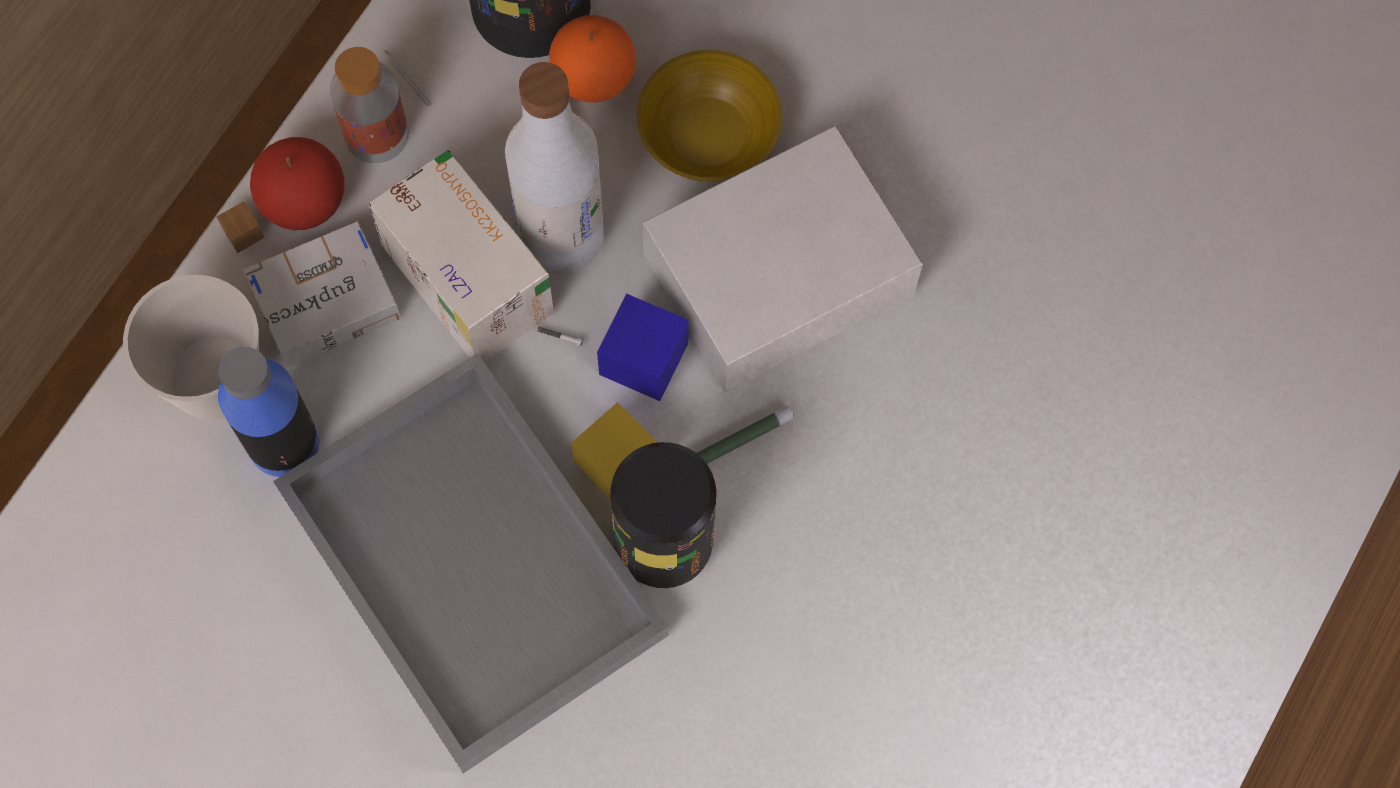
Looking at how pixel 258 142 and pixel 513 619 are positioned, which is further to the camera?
pixel 258 142

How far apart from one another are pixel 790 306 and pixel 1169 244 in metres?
0.288

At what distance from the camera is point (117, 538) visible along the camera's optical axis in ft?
4.761

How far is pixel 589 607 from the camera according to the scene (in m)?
1.437

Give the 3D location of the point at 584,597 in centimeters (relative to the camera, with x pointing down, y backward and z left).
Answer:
(13.6, -143.9, 7.7)

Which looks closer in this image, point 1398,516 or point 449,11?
point 1398,516

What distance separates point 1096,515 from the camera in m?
1.466

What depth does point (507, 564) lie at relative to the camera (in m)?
1.446

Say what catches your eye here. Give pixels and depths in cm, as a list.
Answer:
- box (462, 257): 143.9 cm

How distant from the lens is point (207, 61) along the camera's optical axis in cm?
210.0

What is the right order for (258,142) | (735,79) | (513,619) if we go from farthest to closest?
(258,142)
(735,79)
(513,619)

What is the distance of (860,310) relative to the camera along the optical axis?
148.4 cm

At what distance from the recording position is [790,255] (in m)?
1.463

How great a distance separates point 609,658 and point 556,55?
430 mm

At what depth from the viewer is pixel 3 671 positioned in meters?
1.421

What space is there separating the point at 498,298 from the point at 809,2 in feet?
1.147

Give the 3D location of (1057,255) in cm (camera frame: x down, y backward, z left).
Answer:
(-9.8, -152.8, -25.3)

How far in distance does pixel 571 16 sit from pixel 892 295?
0.306 metres
